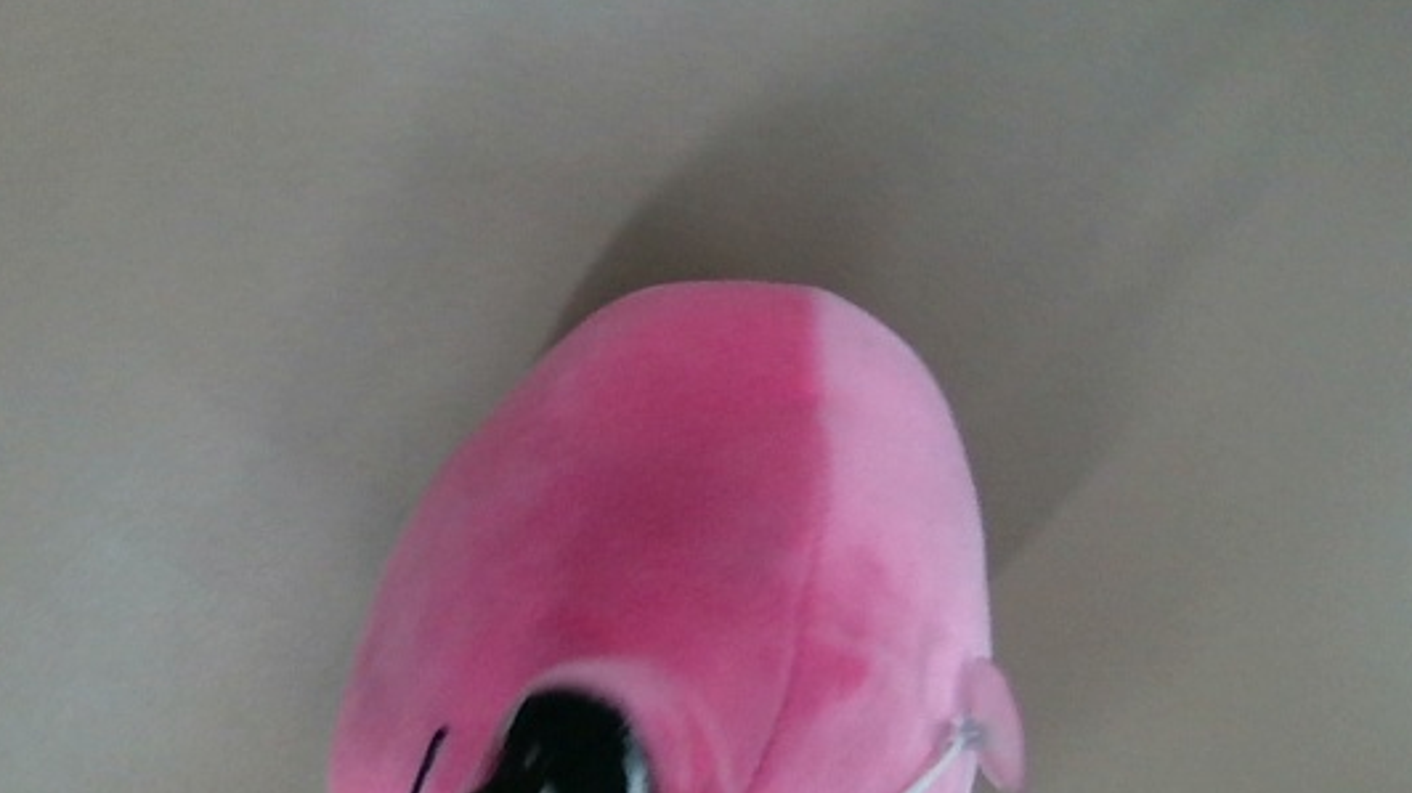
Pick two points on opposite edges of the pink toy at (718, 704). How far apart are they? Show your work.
Actual size ≈ 13.8 cm
Edges: (333, 765), (992, 662)
Size in the image = sqrt((992 - 333)^2 + (765 - 662)^2) = 667 px
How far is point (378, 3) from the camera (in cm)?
24.5
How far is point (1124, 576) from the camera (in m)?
0.319
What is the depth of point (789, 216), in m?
0.268
